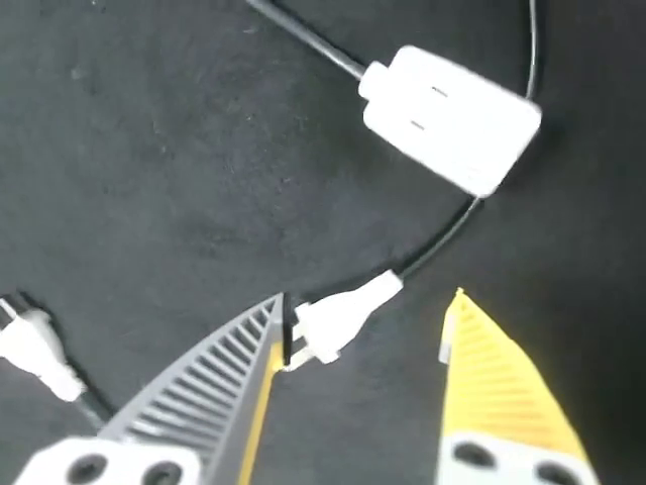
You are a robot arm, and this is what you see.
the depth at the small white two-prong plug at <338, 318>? approx. 0.173 m
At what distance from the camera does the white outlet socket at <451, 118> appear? approx. 0.145 m
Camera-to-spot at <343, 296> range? approx. 0.176 m
